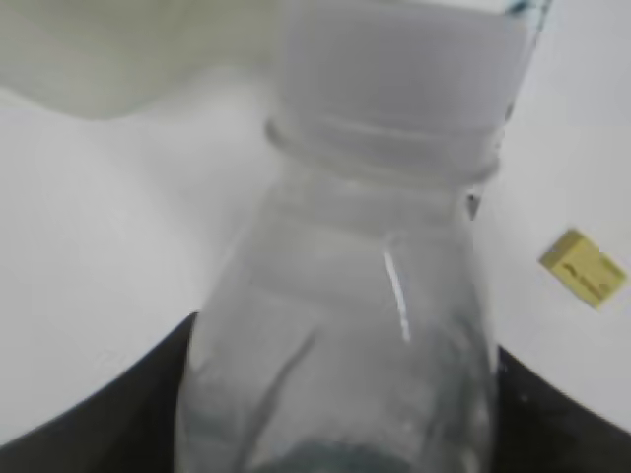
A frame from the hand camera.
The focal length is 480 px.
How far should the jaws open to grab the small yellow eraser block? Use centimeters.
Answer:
It measures about 2.0 centimetres.
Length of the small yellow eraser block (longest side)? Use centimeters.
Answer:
around 3.4 centimetres
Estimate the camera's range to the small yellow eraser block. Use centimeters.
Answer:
The depth is 21.7 centimetres.
